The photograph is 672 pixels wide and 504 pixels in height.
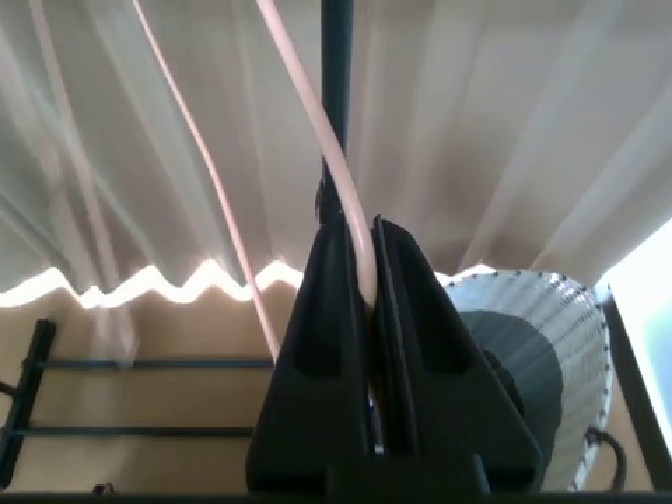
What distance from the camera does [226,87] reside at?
68.2 cm

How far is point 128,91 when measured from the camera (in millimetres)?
661

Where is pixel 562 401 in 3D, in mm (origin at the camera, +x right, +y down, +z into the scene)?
(386, 254, 775)

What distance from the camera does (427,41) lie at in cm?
64.7

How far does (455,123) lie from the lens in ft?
2.648

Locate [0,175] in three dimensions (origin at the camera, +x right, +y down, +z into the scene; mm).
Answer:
(-577, -132, 772)

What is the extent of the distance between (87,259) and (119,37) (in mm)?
628

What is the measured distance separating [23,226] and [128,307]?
0.351 metres

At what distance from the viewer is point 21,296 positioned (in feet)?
3.713

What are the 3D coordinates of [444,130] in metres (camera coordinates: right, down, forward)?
(0.195, -0.216, 0.818)

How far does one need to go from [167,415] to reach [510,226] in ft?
3.041

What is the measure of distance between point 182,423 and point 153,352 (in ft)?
0.637

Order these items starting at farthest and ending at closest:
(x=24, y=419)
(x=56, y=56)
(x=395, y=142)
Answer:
(x=24, y=419) → (x=395, y=142) → (x=56, y=56)

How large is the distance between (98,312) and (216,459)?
19.16 inches

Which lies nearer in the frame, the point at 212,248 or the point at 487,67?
the point at 487,67

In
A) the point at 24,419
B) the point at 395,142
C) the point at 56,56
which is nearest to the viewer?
the point at 56,56

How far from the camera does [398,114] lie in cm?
76.8

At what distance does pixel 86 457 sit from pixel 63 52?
34.44 inches

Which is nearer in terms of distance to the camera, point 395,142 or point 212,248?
point 395,142

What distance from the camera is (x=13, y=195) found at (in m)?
0.819

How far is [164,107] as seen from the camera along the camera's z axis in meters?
0.696

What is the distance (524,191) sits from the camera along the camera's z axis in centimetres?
97.5

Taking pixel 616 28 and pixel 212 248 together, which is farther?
pixel 212 248
